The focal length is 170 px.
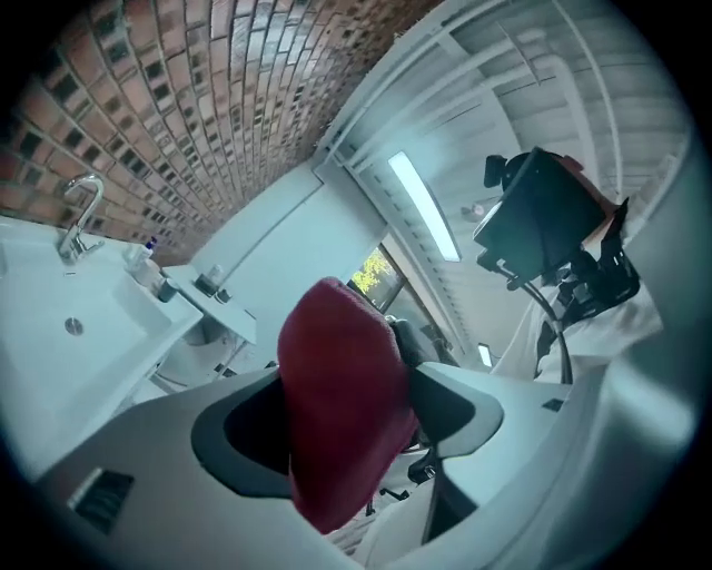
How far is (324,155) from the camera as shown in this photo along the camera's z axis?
1.773 m

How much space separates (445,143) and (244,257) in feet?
7.300

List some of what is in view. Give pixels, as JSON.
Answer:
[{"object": "cloth", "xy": [339, 390]}]

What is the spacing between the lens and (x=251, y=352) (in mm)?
1202

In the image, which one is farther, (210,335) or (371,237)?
(371,237)

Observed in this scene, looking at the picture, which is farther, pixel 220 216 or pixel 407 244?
pixel 407 244

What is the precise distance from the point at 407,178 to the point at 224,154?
1.325 m

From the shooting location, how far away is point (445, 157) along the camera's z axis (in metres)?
1.298

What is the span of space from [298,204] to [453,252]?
170.6 cm

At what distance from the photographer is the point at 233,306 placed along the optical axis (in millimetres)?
1334

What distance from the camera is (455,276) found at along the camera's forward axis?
2.456 m

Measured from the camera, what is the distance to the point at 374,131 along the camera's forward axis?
1.452 meters

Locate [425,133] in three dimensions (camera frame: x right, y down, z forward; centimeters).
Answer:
(72.0, -142.6, 121.8)

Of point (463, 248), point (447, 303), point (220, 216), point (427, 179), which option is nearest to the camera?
point (220, 216)

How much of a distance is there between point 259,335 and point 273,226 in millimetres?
1148

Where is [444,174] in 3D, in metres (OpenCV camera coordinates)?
(0.982, -1.121, 1.445)

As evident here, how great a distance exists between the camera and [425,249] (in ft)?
8.252

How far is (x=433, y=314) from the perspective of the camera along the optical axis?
3.283m
